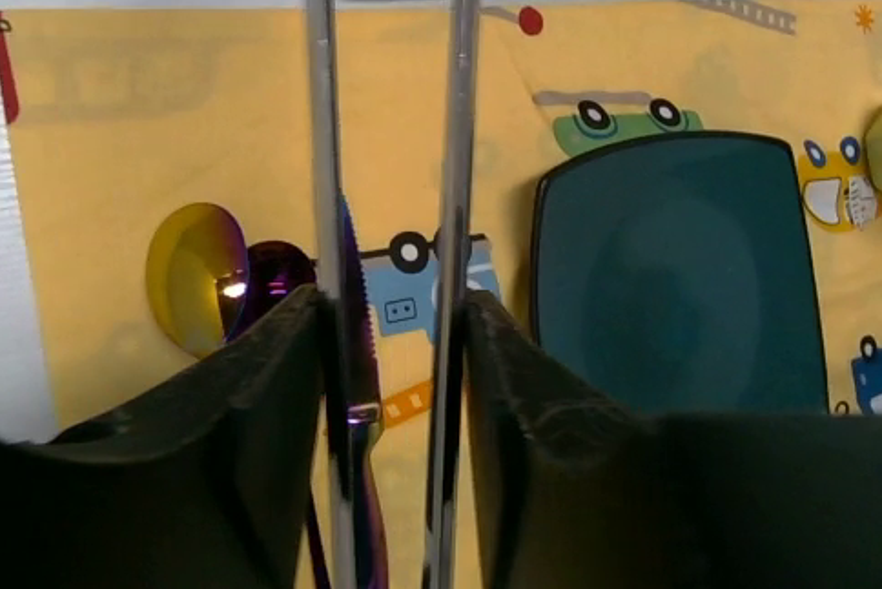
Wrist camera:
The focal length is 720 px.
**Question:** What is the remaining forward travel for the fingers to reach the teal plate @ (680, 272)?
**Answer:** 12.5 cm.

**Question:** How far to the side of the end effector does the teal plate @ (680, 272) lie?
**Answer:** Right 13.4 cm.

